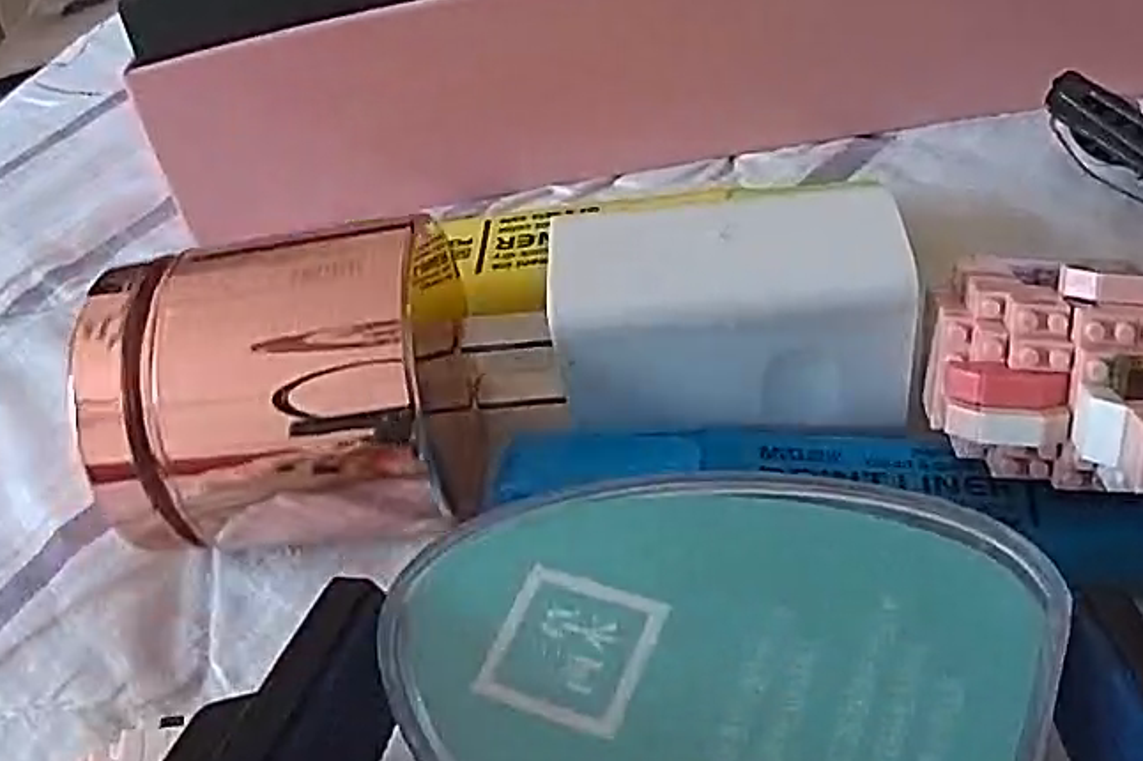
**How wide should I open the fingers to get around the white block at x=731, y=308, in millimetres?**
32 millimetres

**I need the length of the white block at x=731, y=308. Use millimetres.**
48 millimetres

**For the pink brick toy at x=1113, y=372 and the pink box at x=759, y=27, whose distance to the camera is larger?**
The pink box

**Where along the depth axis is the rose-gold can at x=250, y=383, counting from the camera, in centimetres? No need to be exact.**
13 centimetres

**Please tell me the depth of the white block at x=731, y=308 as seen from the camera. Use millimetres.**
140 millimetres

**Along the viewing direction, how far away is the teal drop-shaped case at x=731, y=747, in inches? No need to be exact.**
4 inches

